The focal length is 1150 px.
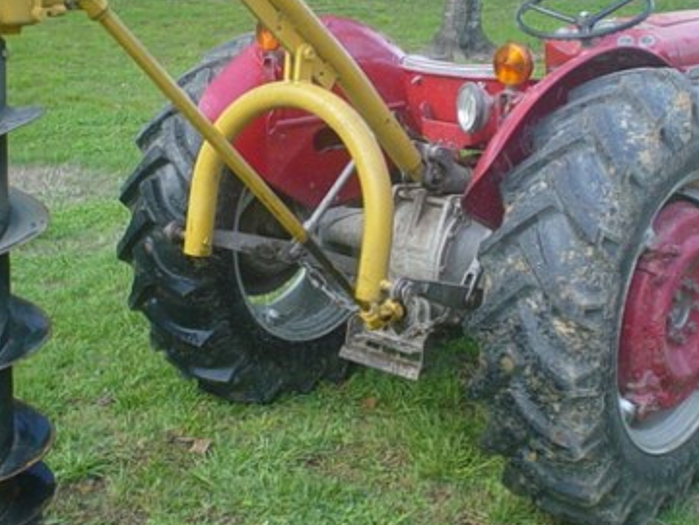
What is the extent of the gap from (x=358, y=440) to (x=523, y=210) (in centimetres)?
126

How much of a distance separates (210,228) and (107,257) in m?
2.61

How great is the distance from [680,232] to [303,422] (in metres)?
1.46

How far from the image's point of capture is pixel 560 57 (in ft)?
13.5

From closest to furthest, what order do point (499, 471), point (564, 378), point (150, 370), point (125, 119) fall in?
1. point (564, 378)
2. point (499, 471)
3. point (150, 370)
4. point (125, 119)

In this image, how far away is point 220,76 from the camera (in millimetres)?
3674

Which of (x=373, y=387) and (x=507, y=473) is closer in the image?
(x=507, y=473)

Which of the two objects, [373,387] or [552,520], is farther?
[373,387]

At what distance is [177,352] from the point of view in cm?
399

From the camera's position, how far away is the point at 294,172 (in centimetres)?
376

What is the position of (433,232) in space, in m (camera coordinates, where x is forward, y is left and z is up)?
(3.67, -0.27, 0.10)

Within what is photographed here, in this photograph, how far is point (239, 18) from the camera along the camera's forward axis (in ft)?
49.1

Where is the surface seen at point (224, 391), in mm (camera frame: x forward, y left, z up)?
(4095, 443, -455)

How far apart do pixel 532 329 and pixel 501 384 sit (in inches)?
6.8

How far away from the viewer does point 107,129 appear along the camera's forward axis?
8619 millimetres

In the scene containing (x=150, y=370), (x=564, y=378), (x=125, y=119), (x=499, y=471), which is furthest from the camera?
(x=125, y=119)

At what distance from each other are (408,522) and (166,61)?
30.2 ft

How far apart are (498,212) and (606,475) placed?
821mm

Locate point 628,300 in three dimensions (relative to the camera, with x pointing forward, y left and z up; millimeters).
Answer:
(3289, -790, -106)

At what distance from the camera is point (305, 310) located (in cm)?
441

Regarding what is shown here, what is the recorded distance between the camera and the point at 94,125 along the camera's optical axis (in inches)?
345

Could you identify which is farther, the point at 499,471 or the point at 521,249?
the point at 499,471

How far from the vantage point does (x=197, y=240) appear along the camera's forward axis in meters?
3.29
